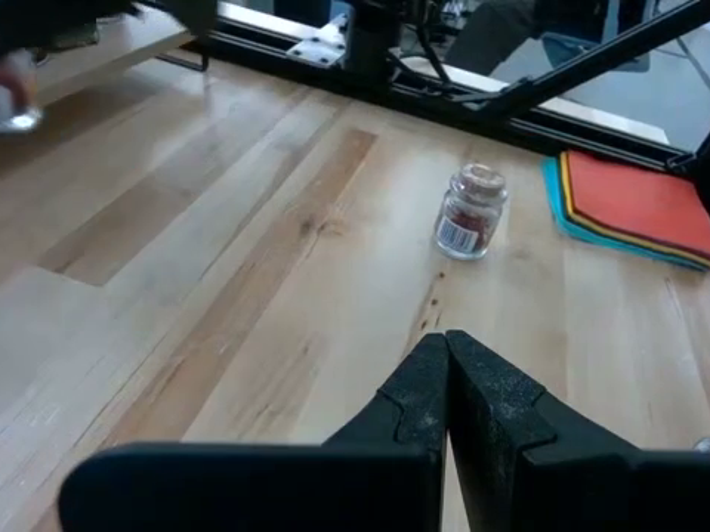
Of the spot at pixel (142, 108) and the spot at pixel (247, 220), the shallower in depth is the spot at pixel (247, 220).
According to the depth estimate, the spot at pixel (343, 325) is 11.0 inches from the camera.
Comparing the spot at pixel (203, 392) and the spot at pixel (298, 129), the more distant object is the spot at pixel (298, 129).
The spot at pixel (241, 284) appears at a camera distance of 11.5 inches.
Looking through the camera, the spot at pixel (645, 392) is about 10.6 inches away.
